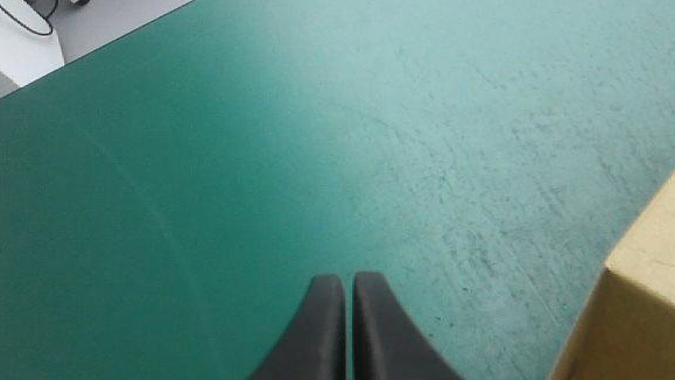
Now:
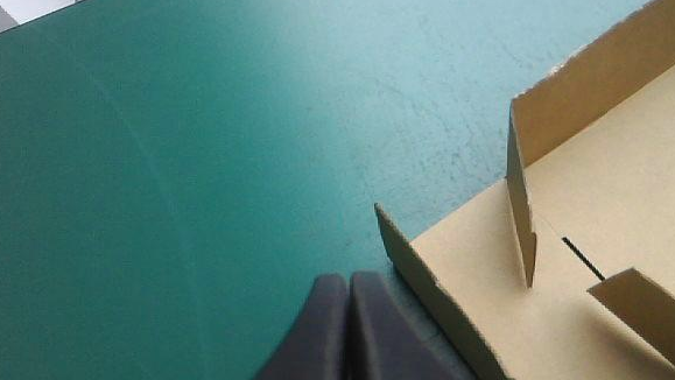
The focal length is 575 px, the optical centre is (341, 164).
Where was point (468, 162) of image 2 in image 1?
[454, 184]
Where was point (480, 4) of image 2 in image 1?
[451, 30]
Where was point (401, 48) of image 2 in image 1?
[381, 79]
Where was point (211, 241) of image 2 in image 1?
[219, 284]
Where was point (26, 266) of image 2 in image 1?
[44, 325]
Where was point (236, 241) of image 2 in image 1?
[242, 282]
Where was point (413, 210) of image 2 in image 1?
[407, 235]
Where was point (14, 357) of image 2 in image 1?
out of view
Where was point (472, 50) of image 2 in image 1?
[448, 75]
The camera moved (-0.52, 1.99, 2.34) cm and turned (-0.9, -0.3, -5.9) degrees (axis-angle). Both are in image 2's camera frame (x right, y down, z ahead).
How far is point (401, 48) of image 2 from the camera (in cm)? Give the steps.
Match in image 1: (381, 79)
Lens distortion: small
With the camera's turn undone = (381, 79) rotated by (0.9, 0.3, 5.9) degrees = (393, 74)
Disparity in y = 74 - 48 = 26 px
Pixels from centre = 74 - 164 = -90 px
Depth = (focal length × move down - pixels from centre × move ahead) / disparity = (575 × 1.99 - (-90) × 2.34) / 26 = (1144.25 - (-210.6)) / 26 = 1354.85 / 26 = 52.1 cm
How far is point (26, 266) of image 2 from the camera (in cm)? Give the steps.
Match in image 1: (44, 325)
Lens distortion: small
With the camera's turn undone = (44, 325) rotated by (0.9, 0.3, 5.9) degrees = (35, 284)
Disparity in y = 284 - 266 = 18 px
Pixels from centre = 284 - 164 = 120 px
Depth = (focal length × move down - pixels from centre × move ahead) / disparity = (575 × 1.99 - 120 × 2.34) / 18 = (1144.25 - 280.8) / 18 = 863.45 / 18 = 48.0 cm
